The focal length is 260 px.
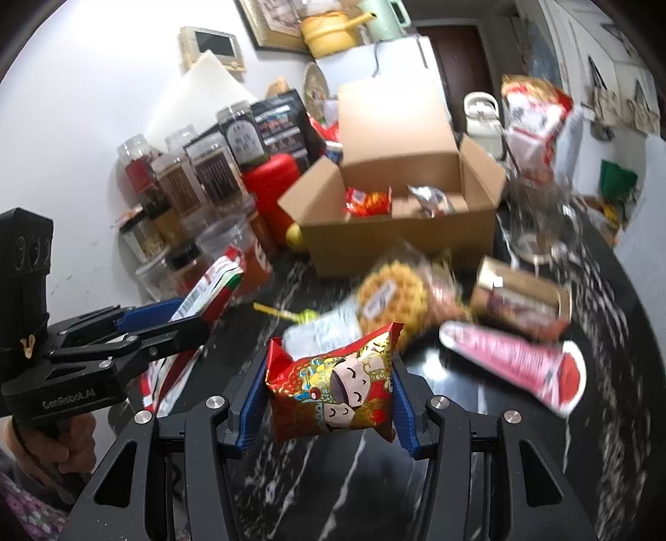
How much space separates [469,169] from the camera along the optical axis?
12.54 inches

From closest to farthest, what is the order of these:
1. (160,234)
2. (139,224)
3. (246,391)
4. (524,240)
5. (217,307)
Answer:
1. (246,391)
2. (217,307)
3. (524,240)
4. (139,224)
5. (160,234)

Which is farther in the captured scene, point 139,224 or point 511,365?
point 139,224

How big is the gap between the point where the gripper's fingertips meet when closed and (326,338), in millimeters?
88

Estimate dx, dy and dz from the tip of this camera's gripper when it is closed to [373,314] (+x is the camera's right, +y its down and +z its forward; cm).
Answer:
(4.1, -0.8, 10.6)

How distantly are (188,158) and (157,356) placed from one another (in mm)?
332

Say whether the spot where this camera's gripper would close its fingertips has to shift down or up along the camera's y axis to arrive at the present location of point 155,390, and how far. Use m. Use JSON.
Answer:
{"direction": "down", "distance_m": 0.036}

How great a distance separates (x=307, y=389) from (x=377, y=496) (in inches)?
5.36

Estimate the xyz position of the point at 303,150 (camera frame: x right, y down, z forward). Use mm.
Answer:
(-49, -267, 462)

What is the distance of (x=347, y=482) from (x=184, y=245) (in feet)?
1.211

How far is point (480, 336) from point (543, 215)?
165 mm

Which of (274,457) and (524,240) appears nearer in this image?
(274,457)

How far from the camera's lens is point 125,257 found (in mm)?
343

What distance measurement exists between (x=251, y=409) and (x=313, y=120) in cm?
52.6

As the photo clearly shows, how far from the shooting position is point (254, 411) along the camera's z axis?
3.17 inches

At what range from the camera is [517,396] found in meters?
0.157

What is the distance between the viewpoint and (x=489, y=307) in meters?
0.200

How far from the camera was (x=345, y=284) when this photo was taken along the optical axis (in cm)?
33.4

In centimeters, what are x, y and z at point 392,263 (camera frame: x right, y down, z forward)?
(6.6, -2.2, 25.7)

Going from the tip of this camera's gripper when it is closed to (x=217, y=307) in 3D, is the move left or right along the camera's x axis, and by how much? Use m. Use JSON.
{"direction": "left", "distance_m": 0.068}

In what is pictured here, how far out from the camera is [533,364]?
15.9cm

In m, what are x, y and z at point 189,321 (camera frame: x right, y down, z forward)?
(-0.077, 0.021, 0.128)

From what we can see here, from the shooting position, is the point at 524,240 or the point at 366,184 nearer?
the point at 524,240

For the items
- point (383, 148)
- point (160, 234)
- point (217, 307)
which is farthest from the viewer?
point (383, 148)

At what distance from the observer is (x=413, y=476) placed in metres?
0.144

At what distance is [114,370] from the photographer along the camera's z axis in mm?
77

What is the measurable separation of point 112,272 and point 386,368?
17.84 inches
